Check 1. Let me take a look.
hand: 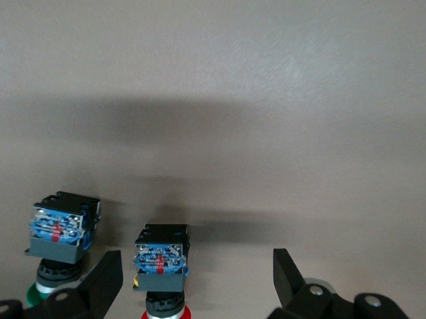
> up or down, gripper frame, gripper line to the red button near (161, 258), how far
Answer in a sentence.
I'd say 0.9 centimetres down.
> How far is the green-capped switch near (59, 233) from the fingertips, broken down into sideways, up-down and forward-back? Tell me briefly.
Estimate: 9.4 centimetres left, 0.9 centimetres up and 1.1 centimetres forward.
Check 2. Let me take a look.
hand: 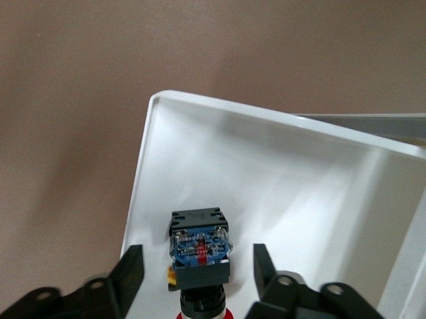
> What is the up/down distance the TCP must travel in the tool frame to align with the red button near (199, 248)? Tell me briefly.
Around 1.3 centimetres up, I think.
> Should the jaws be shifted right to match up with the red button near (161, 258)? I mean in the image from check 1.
Nope
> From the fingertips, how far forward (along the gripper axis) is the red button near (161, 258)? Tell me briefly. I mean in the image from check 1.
1.2 centimetres in the pointing direction.
